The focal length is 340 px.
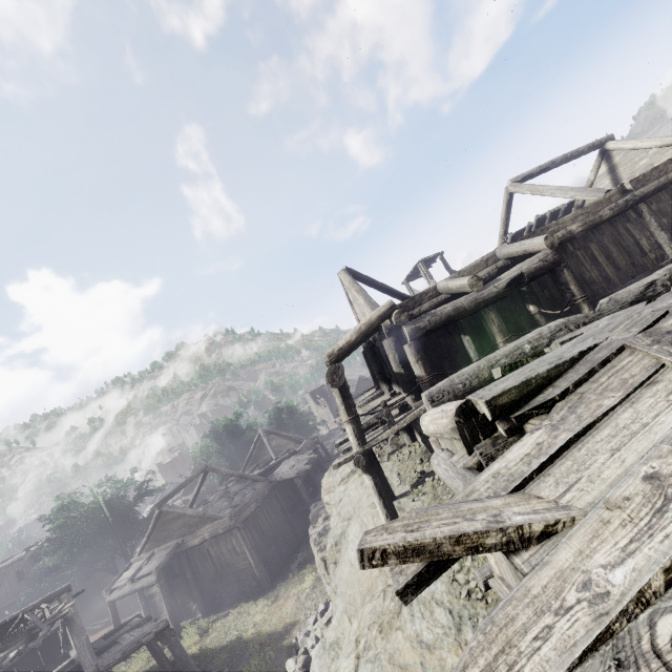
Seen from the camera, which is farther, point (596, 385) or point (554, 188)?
point (554, 188)

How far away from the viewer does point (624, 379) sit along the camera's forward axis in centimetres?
258

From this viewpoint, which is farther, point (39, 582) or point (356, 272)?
point (39, 582)

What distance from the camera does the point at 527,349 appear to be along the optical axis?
17.4 ft

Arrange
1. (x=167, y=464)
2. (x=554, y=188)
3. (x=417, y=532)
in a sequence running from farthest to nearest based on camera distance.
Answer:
(x=167, y=464), (x=554, y=188), (x=417, y=532)

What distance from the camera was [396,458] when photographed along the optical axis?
14.6 meters

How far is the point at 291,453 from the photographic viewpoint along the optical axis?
1179 inches

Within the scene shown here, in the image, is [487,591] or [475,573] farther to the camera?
[487,591]

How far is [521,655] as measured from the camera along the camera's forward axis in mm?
1453

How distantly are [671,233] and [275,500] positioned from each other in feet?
86.7

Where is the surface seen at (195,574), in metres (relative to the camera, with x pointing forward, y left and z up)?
(21.94, 9.15, -15.60)

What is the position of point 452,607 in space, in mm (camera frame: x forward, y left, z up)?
(6090, -2103, -4919)

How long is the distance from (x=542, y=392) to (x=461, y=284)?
682 centimetres

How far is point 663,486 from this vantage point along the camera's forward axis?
63.6 inches

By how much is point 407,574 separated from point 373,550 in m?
0.46

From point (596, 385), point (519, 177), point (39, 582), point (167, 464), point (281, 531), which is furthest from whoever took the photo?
point (167, 464)

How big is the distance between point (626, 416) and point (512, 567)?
1.91m

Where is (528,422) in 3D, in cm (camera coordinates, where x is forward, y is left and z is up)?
(309, -177, -80)

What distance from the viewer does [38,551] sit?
30469 millimetres

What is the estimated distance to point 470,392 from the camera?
17.1 feet

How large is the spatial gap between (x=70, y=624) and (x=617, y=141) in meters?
32.3

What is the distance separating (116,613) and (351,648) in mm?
23503

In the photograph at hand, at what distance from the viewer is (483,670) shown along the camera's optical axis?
1525mm
